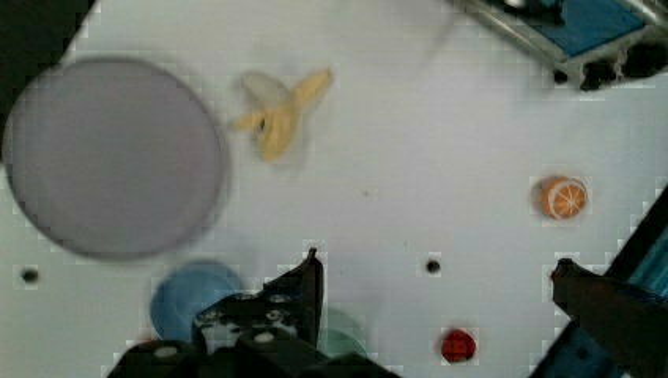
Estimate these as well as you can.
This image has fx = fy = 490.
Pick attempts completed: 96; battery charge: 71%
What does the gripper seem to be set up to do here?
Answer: Pick up small items from a table
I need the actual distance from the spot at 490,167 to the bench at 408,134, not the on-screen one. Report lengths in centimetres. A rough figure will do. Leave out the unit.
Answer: 8
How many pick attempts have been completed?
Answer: 96 pick attempts
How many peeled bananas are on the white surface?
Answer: One
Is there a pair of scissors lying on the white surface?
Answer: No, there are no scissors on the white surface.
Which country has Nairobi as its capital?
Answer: Kenya
